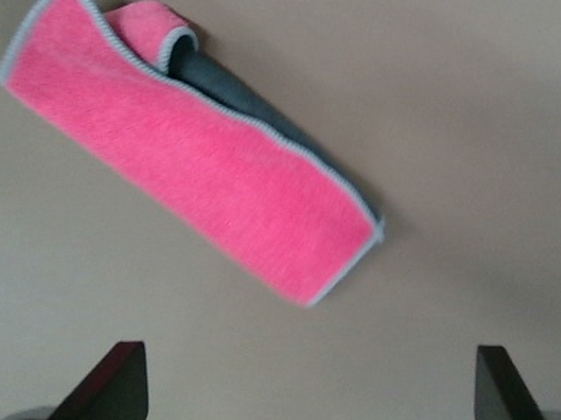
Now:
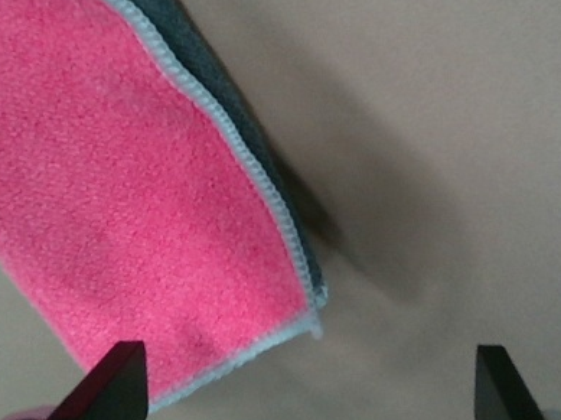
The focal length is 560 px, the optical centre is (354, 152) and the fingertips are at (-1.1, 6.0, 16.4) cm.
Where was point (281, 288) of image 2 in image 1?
[361, 223]
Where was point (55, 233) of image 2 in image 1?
[247, 230]
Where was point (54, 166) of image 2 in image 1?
[237, 199]
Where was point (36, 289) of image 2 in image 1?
[245, 259]
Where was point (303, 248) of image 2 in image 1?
[365, 204]
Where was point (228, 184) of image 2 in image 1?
[321, 184]
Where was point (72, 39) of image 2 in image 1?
[229, 139]
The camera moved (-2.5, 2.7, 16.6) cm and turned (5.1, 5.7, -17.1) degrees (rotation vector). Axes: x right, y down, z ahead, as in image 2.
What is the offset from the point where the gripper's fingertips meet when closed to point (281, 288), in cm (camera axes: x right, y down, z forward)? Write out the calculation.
Same point in image 1: (361, 223)
Lens distortion: small
Corrected for the turn = (361, 223) rotated by (-5.1, -5.7, 17.1) degrees = (276, 265)
Shift in y = 265 − 288 = -23 px
Pixels from centre = 265 − 152 = 113 px
Depth = (focal length × move down − pixels from centre × move ahead) ÷ shift = (560 × 2.7 − 113 × 16.6) ÷ (-23) = (1512 − 1875.8) ÷ (-23) = -363.8 ÷ (-23) = 15.8 cm
Right of the camera = (x − centre x) × depth ÷ focal length = (281 − 354) × 15.8 ÷ 560 = -2.1 cm
Down from the camera = (y − centre y) × depth ÷ focal length = (288 − 152) × 15.8 ÷ 560 = 3.8 cm
From the fingertips = (right, down, depth) − fingertips = (-2.1, 3.8, 15.8) − (-1.1, 6.0, 16.4) = (-1.0, -2.2, -0.6) cm
Between the fingers? no
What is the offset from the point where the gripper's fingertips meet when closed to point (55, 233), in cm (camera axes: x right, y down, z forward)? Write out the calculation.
Same point in image 1: (247, 230)
Lens distortion: small
Corrected for the turn = (247, 230) rotated by (-5.1, -5.7, 17.1) degrees = (160, 239)
Shift in x = 160 − 55 = 105 px
Pixels from centre = 160 − 354 = -194 px
Depth = (focal length × move right − pixels from centre × move ahead) ÷ shift = (560 × (-2.5) − (-194) × 16.6) ÷ 105 = (-1400 − (-3220.4)) ÷ 105 = 1820.4 ÷ 105 = 17.3 cm
Right of the camera = (x − centre x) × depth ÷ focal length = (55 − 354) × 17.3 ÷ 560 = -9.2 cm
Down from the camera = (y − centre y) × depth ÷ focal length = (233 − 152) × 17.3 ÷ 560 = 2.5 cm
From the fingertips = (right, down, depth) − fingertips = (-9.2, 2.5, 17.3) − (-1.1, 6.0, 16.4) = (-8.1, -3.5, 0.9) cm
Between the fingers? no
